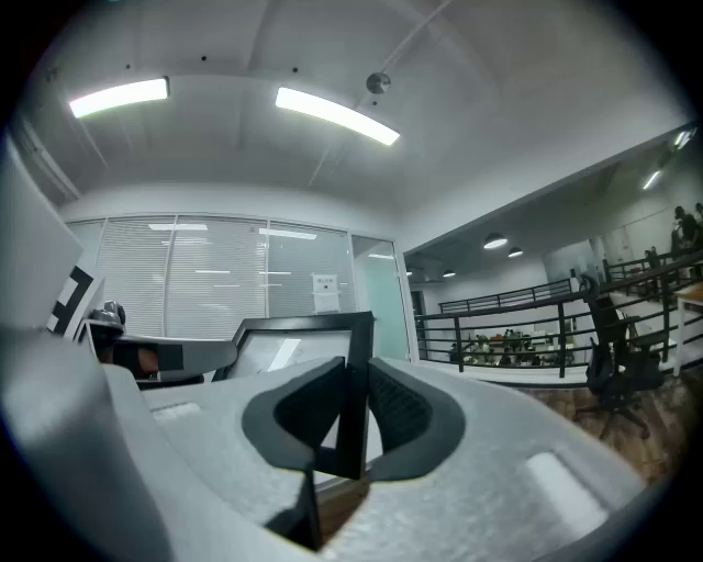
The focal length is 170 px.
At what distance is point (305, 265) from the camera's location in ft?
6.761

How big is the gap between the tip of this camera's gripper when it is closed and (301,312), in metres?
1.931

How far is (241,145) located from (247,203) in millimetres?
1090

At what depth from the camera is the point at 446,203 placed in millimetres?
2260

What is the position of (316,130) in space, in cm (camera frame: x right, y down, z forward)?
(-50.9, -208.1, 186.4)

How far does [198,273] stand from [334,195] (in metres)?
2.188

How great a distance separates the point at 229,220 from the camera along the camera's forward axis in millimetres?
1673

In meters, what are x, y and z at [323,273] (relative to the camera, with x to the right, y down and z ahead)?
(-0.387, -0.051, 2.158)

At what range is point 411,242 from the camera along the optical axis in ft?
9.562

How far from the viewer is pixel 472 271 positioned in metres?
6.117

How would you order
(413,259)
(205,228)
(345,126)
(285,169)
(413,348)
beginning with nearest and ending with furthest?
(345,126) < (205,228) < (285,169) < (413,348) < (413,259)

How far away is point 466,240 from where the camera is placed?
505.6 centimetres

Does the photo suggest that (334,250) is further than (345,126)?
Yes

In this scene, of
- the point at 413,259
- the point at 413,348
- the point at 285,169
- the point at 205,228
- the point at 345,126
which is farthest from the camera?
the point at 413,259

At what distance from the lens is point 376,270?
282.0 cm

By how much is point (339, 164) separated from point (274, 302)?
2.537 meters

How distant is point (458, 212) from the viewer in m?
2.108

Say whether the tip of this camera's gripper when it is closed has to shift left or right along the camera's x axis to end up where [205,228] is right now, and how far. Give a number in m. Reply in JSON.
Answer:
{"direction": "left", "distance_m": 1.684}

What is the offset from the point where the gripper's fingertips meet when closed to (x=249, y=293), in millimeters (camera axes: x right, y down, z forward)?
(-1122, 121, 1546)

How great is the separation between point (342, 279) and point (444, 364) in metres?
2.309

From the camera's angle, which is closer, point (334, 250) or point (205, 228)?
point (205, 228)

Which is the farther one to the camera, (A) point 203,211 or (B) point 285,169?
(B) point 285,169

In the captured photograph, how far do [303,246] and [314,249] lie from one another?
15.2cm

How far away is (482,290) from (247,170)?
26.586ft

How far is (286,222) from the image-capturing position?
202.4 cm

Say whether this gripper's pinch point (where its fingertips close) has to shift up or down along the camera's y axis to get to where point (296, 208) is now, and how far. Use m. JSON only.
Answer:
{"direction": "up", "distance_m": 1.027}

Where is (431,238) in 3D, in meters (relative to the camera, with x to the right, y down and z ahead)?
(1.280, -0.642, 2.554)
